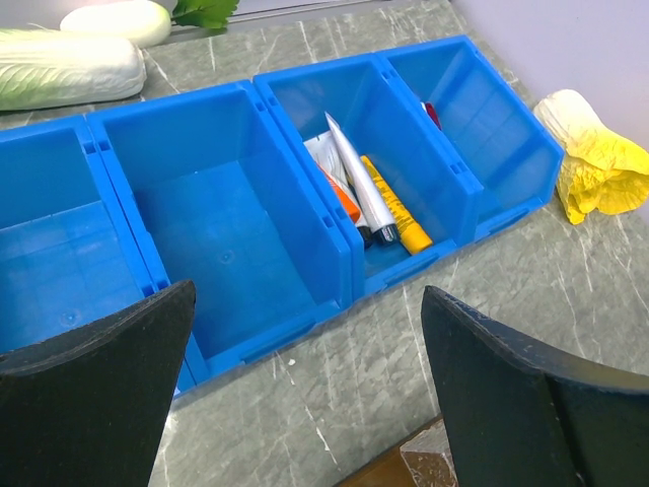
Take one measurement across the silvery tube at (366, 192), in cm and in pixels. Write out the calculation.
True size: about 17.1 cm
Edges: (326, 112), (391, 241)
Size in pixels = sqrt((391 - 326)^2 + (241 - 112)^2) = 144 px
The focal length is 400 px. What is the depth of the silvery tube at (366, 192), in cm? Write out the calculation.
Depth = focal length * true size / size in pixels = 400 * 17.1 / 144 = 47.5 cm
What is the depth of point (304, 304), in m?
0.42
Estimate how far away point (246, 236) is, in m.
0.44
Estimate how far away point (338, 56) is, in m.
0.60
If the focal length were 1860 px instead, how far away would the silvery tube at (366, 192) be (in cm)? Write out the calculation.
Depth = focal length * true size / size in pixels = 1860 * 17.1 / 144 = 220.9 cm
